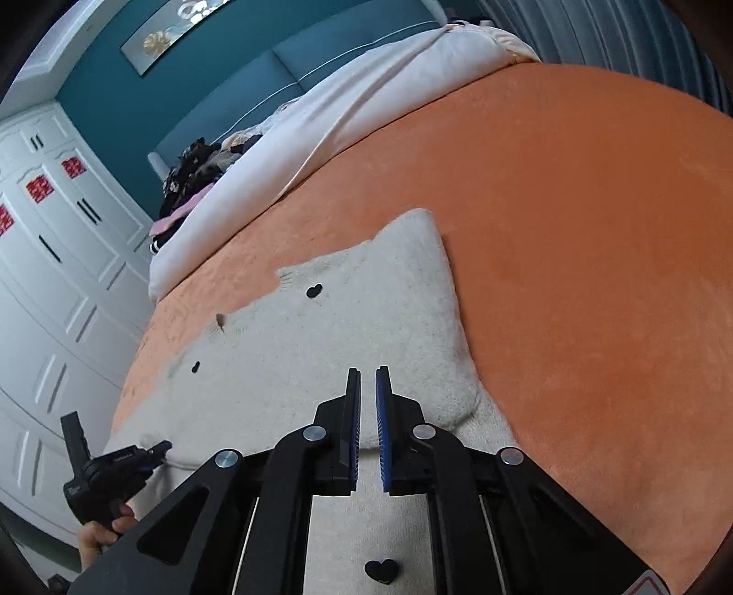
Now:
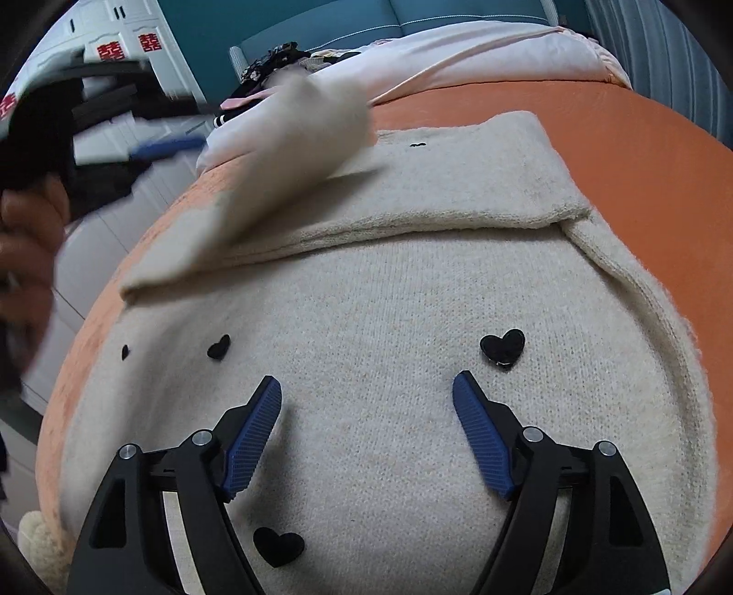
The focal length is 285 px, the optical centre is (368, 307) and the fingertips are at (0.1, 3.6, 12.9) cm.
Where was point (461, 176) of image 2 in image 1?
[343, 368]
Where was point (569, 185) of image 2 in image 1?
[448, 378]
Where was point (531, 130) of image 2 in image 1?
[414, 258]
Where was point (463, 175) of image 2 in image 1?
[345, 365]
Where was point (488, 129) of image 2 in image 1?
[374, 257]
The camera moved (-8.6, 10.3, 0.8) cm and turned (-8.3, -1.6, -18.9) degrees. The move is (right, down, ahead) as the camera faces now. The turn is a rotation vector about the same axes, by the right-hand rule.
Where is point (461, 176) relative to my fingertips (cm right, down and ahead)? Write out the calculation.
In image 1: (343, 368)
Lens distortion: too large to triangulate
Depth: about 18.5 cm
Right of the camera: about 6.8 cm
Down from the camera: about -9.6 cm
Offset = (right, down, depth) - fingertips = (6.8, -9.6, 18.5) - (0.1, 3.6, 12.9) = (6.7, -13.2, 5.6) cm
Would closing now pinch that exact spot? no
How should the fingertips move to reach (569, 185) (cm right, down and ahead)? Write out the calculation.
In image 1: (448, 378)
Lens distortion: too large to triangulate
Depth: about 14.0 cm
Right of the camera: about 13.3 cm
Down from the camera: about -8.1 cm
Offset = (right, down, depth) - fingertips = (13.3, -8.1, 14.0) - (0.1, 3.6, 12.9) = (13.2, -11.7, 1.1) cm
Would closing now pinch that exact spot? no
